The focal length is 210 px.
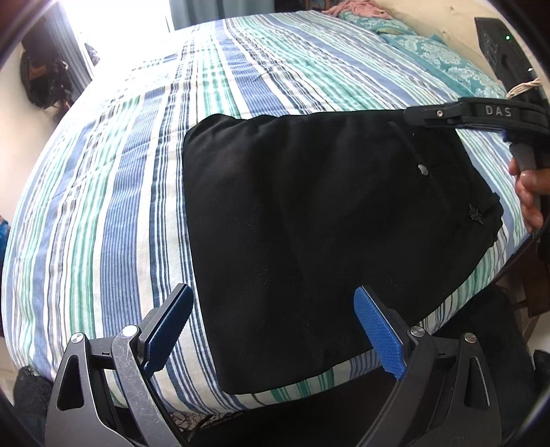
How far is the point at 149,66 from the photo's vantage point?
48.5 cm

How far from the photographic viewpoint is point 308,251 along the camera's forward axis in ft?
0.51

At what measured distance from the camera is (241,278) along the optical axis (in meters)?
0.14

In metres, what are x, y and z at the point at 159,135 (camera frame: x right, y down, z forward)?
(-0.169, -0.138, 0.265)

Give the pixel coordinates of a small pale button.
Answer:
(421, 169)

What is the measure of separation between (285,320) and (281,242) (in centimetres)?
5.7

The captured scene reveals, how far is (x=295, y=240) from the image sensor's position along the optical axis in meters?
0.16

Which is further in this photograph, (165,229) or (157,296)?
(165,229)

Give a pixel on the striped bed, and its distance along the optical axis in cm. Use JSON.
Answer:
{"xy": [113, 192], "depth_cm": 21.9}

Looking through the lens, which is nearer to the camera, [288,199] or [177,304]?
[177,304]

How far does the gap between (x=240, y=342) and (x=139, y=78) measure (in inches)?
28.60

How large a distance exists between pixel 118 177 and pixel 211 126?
0.15 meters

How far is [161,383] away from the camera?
0.12 metres

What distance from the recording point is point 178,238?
17.8 centimetres

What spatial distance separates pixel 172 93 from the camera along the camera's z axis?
338 millimetres

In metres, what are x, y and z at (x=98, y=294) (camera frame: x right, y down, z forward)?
(-0.174, 0.068, 0.152)

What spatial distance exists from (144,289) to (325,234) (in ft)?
0.52

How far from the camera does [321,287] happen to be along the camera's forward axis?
0.472ft

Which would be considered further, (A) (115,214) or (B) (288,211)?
(A) (115,214)
